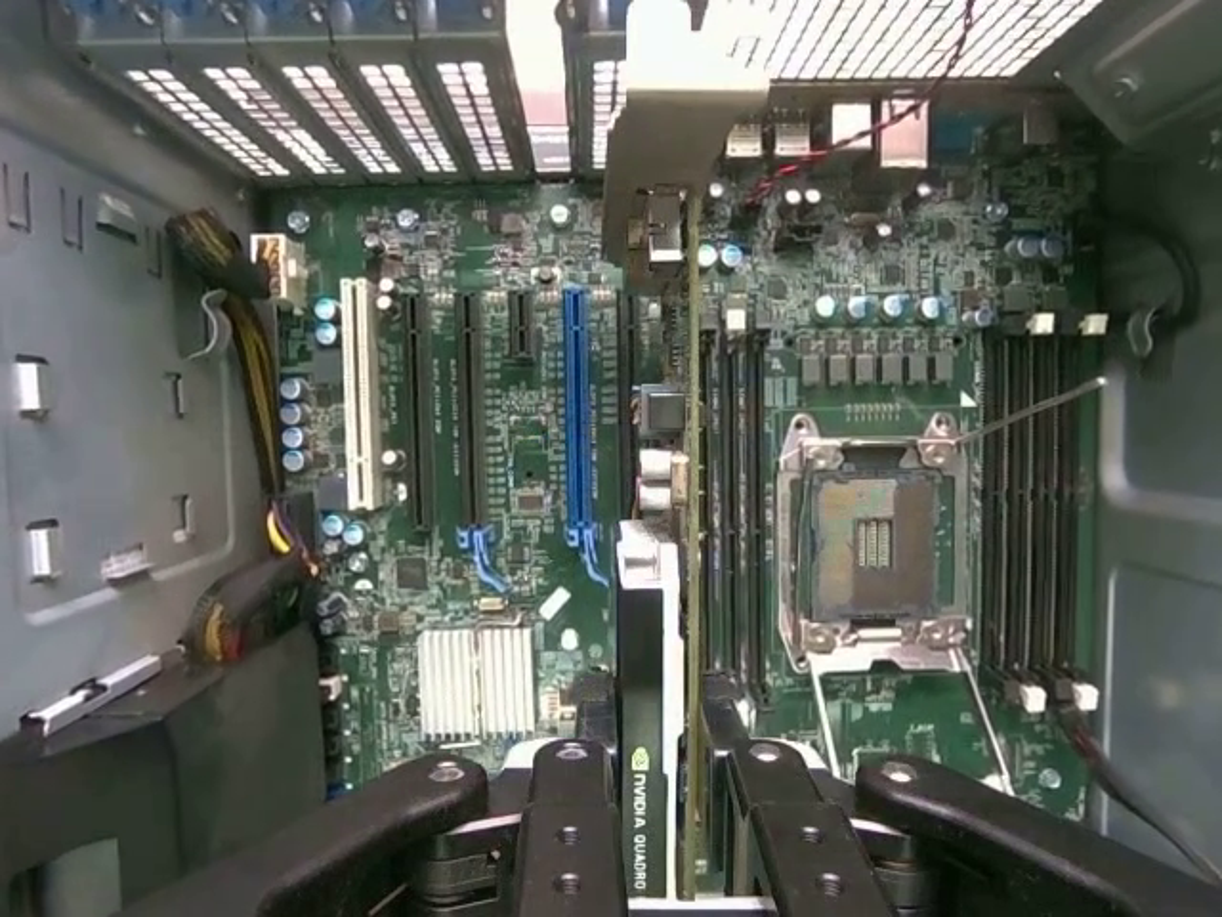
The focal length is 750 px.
Does this frame include the green motherboard? Yes or no?

yes

Point to the gpu, then give the depth in millimeters. It may not be in the frame, in which case answer "can't see it".

[650, 734], 129 mm

